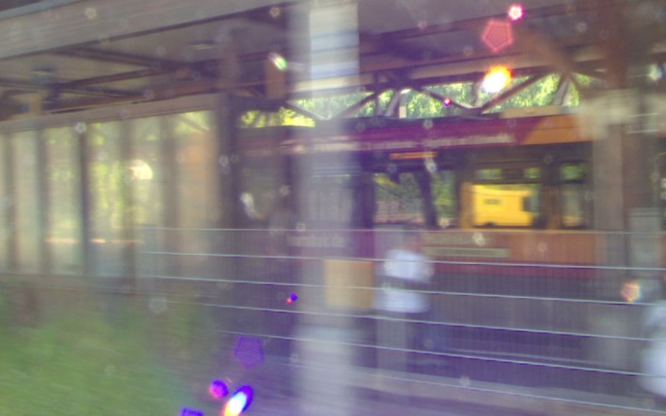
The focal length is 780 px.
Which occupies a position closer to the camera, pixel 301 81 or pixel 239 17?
pixel 239 17

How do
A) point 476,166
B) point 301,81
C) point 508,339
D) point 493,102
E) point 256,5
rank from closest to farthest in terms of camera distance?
point 256,5
point 301,81
point 508,339
point 476,166
point 493,102

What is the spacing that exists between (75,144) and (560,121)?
9342mm

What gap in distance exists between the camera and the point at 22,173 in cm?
882

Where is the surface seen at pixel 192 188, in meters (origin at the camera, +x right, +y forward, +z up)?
(-1.27, 7.14, 0.18)

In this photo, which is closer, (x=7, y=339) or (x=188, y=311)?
(x=188, y=311)

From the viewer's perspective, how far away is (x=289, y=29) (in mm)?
6930

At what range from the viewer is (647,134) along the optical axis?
6068 millimetres

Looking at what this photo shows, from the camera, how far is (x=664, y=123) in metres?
6.11

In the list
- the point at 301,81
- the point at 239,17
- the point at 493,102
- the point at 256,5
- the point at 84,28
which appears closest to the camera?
the point at 256,5

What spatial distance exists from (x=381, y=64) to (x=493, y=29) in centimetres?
239

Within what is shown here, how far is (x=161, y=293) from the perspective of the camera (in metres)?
7.11

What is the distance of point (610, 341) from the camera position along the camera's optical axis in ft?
36.8

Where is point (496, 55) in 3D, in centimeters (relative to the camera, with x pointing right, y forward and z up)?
(178, 833, 158)

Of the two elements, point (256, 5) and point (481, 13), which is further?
point (481, 13)

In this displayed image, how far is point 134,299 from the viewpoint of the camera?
6.63 meters

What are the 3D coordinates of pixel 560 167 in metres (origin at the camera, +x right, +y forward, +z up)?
(4.21, 14.23, 0.72)

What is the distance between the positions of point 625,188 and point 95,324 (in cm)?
475

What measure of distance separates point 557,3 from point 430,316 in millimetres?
2878

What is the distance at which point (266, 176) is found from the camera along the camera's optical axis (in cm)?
736

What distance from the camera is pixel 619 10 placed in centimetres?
580

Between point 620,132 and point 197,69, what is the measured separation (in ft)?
16.1

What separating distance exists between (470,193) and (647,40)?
9.31m
